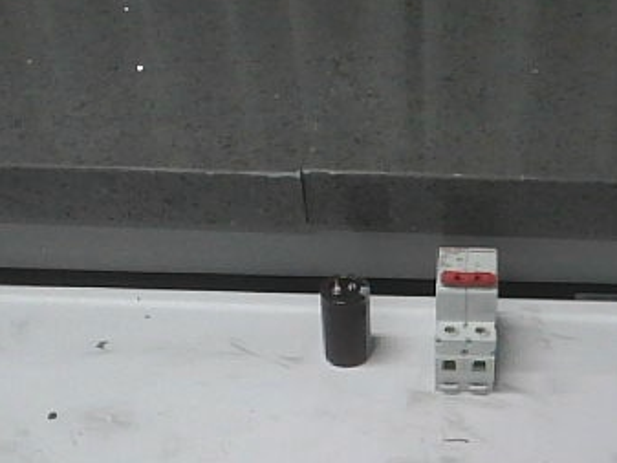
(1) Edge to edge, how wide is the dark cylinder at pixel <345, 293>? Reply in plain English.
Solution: My estimate is 27 mm.
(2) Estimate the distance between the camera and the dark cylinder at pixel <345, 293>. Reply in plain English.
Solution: Depth: 533 mm.
